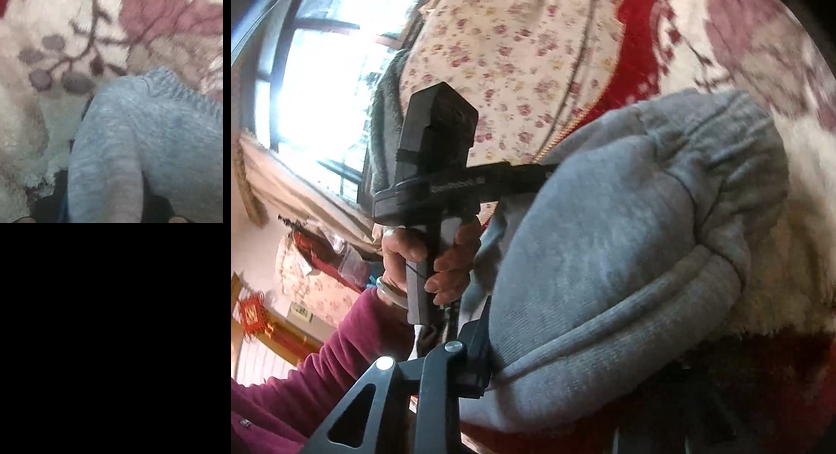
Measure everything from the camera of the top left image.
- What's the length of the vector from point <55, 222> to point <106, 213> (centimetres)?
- 2.0 cm
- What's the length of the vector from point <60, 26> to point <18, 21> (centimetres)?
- 4.5 cm
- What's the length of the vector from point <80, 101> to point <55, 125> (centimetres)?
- 3.1 cm
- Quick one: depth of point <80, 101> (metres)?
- 0.194 m
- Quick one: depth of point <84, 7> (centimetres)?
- 24.6 cm
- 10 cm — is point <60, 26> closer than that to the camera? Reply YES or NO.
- NO
